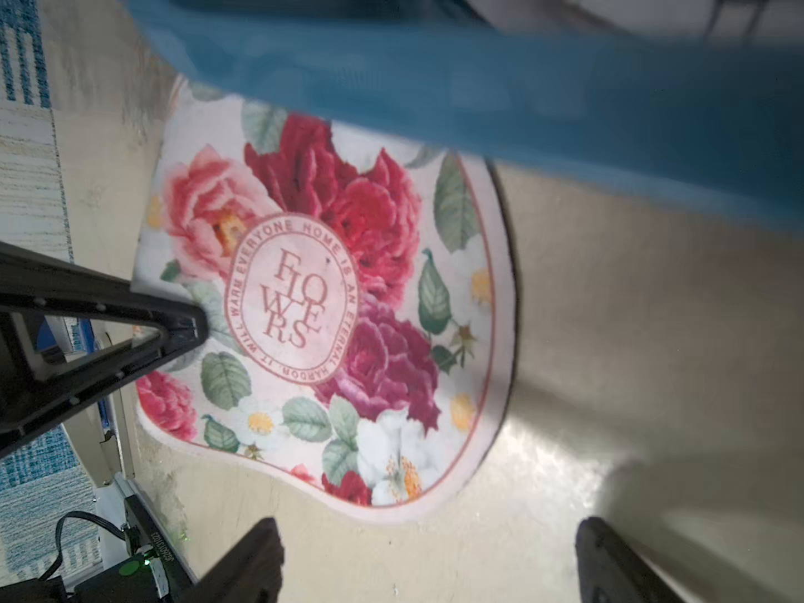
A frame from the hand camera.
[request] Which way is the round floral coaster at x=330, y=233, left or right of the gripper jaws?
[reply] left
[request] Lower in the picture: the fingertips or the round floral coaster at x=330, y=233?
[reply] the fingertips
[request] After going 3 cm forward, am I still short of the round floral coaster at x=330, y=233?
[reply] yes
